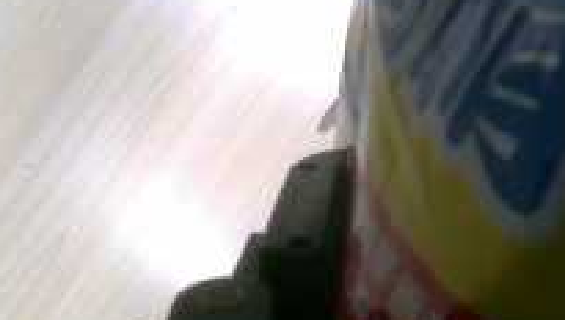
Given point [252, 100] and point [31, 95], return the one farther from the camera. point [252, 100]
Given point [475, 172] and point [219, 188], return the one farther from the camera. point [219, 188]
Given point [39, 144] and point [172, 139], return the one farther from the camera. point [172, 139]
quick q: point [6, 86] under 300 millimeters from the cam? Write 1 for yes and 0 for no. 1
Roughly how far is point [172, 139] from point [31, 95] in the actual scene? 80 millimeters
